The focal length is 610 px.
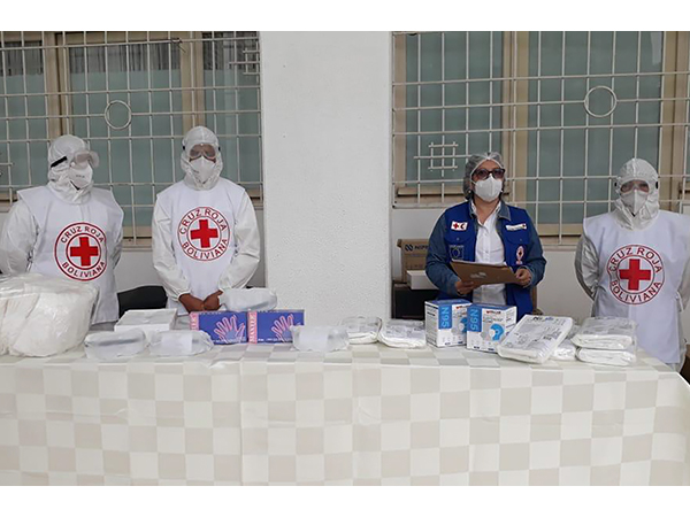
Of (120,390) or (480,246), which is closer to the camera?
(120,390)

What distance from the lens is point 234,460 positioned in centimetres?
145

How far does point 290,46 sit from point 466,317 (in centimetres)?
134

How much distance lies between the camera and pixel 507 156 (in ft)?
11.8

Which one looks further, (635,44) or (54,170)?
(635,44)

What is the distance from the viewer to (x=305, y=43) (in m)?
2.33

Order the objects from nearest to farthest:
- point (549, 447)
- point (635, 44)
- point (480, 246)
1. point (549, 447)
2. point (480, 246)
3. point (635, 44)

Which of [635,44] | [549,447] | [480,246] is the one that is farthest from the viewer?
[635,44]

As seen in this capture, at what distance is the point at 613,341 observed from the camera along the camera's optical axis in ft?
4.73

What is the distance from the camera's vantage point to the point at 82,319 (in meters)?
1.56

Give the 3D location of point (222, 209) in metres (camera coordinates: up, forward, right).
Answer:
(0.19, 2.40, -0.48)

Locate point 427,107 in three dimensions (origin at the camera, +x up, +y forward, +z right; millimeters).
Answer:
(871, 3518, 473)

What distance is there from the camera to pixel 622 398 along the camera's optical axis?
4.55ft

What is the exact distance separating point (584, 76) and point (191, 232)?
2410 millimetres

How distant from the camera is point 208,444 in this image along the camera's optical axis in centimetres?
144

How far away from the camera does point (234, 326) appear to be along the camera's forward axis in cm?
159

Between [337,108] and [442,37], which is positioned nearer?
[337,108]

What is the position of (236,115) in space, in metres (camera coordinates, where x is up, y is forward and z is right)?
(0.86, 3.66, -0.66)

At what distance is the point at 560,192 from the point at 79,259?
2.64 m

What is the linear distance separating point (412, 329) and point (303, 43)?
1.28 m

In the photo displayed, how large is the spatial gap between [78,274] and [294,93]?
110 centimetres

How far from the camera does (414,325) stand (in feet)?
5.51

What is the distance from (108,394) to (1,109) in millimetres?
3167
